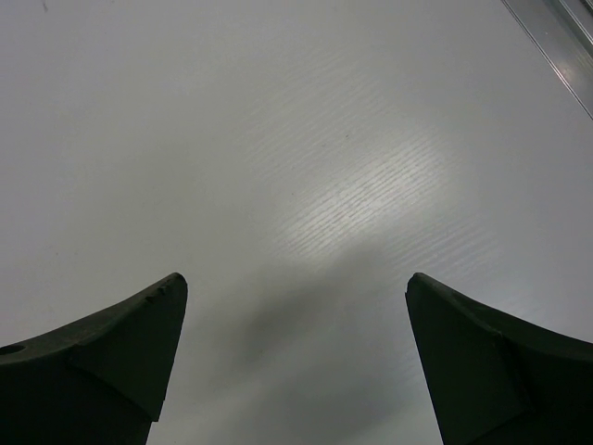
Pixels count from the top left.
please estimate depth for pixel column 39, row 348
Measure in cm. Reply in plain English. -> 7.5 cm, roughly.
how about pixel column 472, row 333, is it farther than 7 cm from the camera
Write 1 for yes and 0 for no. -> 1
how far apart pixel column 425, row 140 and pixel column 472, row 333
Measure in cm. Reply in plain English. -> 16.9 cm
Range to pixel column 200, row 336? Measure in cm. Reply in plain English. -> Close to 24.9 cm.
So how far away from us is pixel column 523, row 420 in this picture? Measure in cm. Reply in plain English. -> The depth is 7.2 cm.
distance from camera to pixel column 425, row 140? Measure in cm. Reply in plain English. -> 23.6 cm from the camera.
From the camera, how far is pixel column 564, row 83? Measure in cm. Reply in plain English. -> 22.7 cm.
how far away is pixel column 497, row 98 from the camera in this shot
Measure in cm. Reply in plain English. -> That's 23.1 cm.
